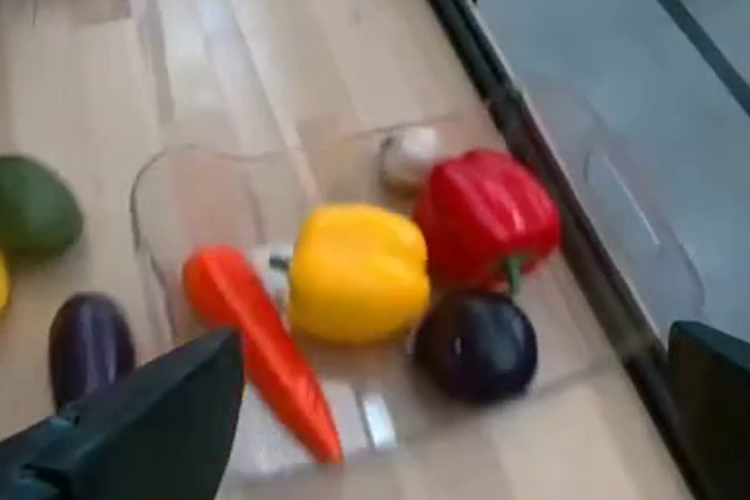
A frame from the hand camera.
Q1. Measuring sideways from the avocado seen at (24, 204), which edge of the frame, left or right, could a ruler reach only in the longest distance?
A1. right

Q2. If this photo were rotated 90 degrees clockwise, would the avocado end up above or below the yellow bell pepper seen at (358, 280)?
A2. above

Q3. Sweeping your gaze down the frame from its upper edge, which would you notice first, the avocado or the yellow bell pepper seen at (358, 280)?
A3. the avocado

